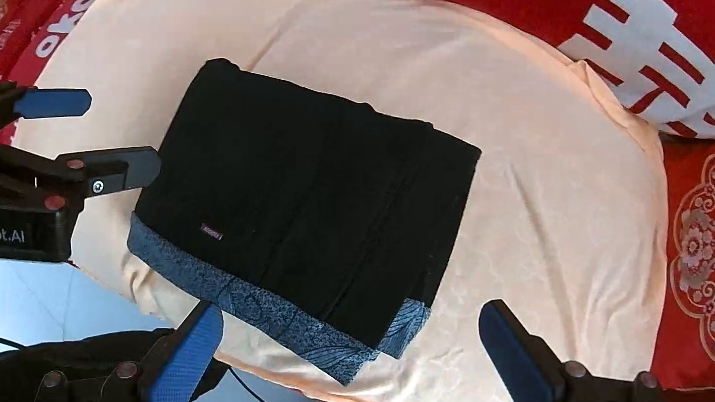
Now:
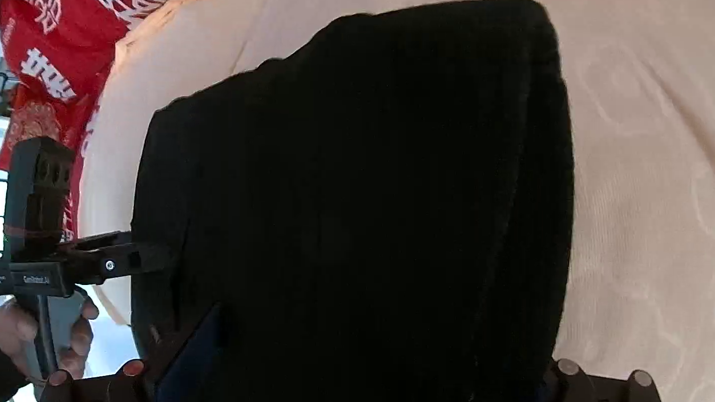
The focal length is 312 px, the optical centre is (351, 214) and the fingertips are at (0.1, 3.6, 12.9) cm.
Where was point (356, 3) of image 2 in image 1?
[375, 69]
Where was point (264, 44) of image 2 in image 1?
[296, 53]
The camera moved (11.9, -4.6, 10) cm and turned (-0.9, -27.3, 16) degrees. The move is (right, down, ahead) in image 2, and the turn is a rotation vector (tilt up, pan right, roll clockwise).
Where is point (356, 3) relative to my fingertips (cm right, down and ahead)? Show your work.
Match in image 1: (375, 69)
Lens distortion: large, but it has little effect on this depth
With the camera's turn undone = (375, 69) rotated by (0.9, 27.3, -16) degrees = (490, 20)
Shift in x = 490 - 356 = 134 px
Pixels from centre = 490 - 351 = 139 px
Depth = (focal length * move right - pixels from centre * move ahead) / shift = (312 * 11.9 - 139 * 10) / 134 = (3712.8 - 1390) / 134 = 2322.8 / 134 = 17.3 cm
Right of the camera: about 0.3 cm
Down from the camera: about -14.0 cm
From the fingertips = (right, down, depth) - fingertips = (0.3, -14.0, 17.3) - (0.1, 3.6, 12.9) = (0.2, -17.6, 4.4) cm
Is that point where the fingertips would close? no
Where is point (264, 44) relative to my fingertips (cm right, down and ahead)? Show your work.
Match in image 1: (296, 53)
Lens distortion: large, but it has little effect on this depth
With the camera's turn undone = (296, 53) rotated by (0.9, 27.3, -16) degrees = (402, 48)
Shift in x = 402 - 264 = 138 px
Pixels from centre = 402 - 351 = 51 px
Depth = (focal length * move right - pixels from centre * move ahead) / shift = (312 * 11.9 - 51 * 10) / 138 = (3712.8 - 510) / 138 = 3202.8 / 138 = 23.2 cm
Right of the camera: about -7.5 cm
Down from the camera: about -14.7 cm
From the fingertips = (right, down, depth) - fingertips = (-7.5, -14.7, 23.2) - (0.1, 3.6, 12.9) = (-7.6, -18.3, 10.3) cm
Is that point where the fingertips would close? no
